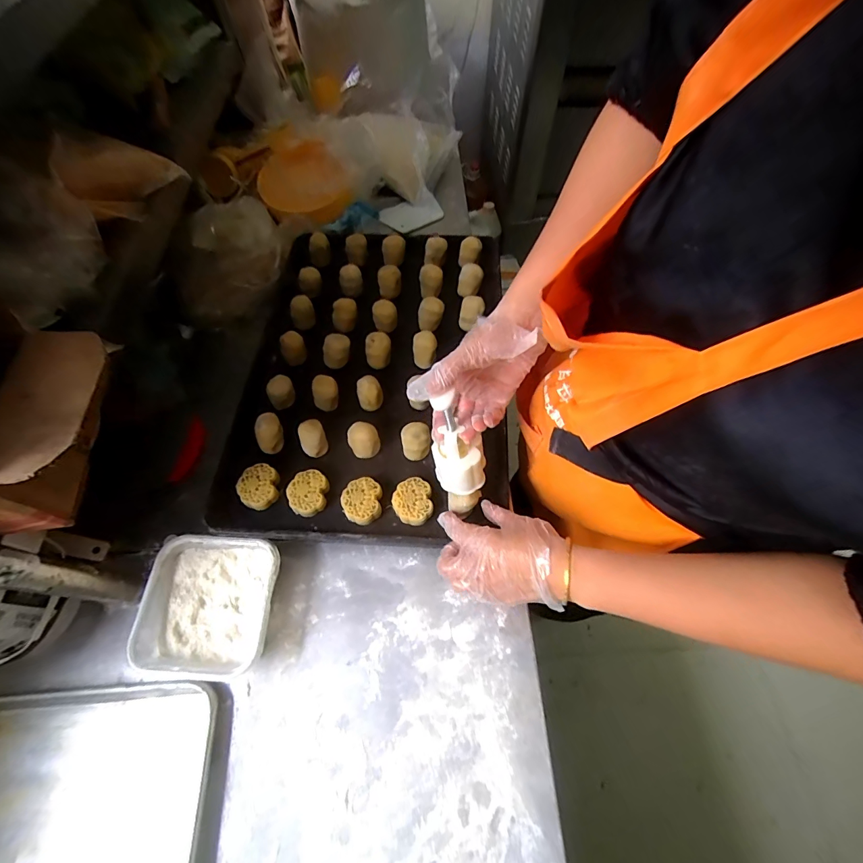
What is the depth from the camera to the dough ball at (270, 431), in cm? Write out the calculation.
Edge pixels: (269, 412), (269, 454)
Actual span parallel to the image plane ≈ 6.1 cm
Span in pixels = 454 - 412 = 42 px
Focal length ≈ 400 px
Depth = focal length * actual span / span in pixels = 400 * 6.1 / 42 = 58.1 cm
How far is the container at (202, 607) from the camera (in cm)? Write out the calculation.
Edge pixels: (138, 606), (271, 605)
Actual span parallel to the image plane ≈ 17.2 cm
Span in pixels = sqrt((271 - 138)^2 + (606 - 605)^2) = 133 px
Depth = focal length * actual span / span in pixels = 400 * 17.2 / 133 = 51.7 cm
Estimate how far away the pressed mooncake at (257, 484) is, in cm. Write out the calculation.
Edge pixels: (257, 463), (257, 511)
Actual span parallel to the image plane ≈ 6.7 cm
Span in pixels = 511 - 463 = 48 px
Depth = focal length * actual span / span in pixels = 400 * 6.7 / 48 = 55.8 cm
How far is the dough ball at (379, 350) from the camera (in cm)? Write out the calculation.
Edge pixels: (378, 331), (378, 369)
Actual span parallel to the image plane ≈ 6.3 cm
Span in pixels = 369 - 331 = 38 px
Depth = focal length * actual span / span in pixels = 400 * 6.3 / 38 = 66.3 cm
